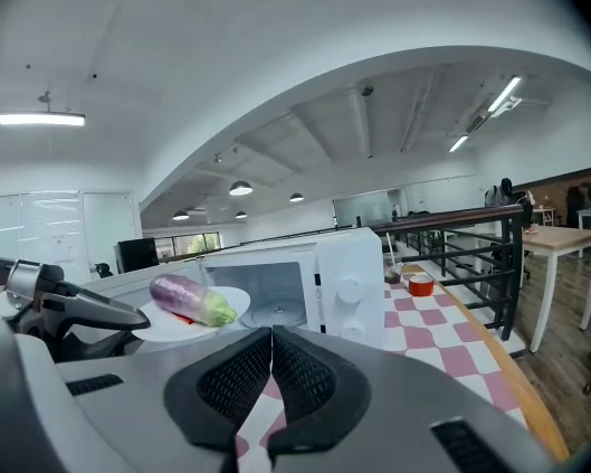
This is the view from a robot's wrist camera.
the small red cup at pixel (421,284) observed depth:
0.49 m.
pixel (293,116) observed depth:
3.03 m.
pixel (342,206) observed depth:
5.29 m.
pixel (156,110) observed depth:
1.91 m.
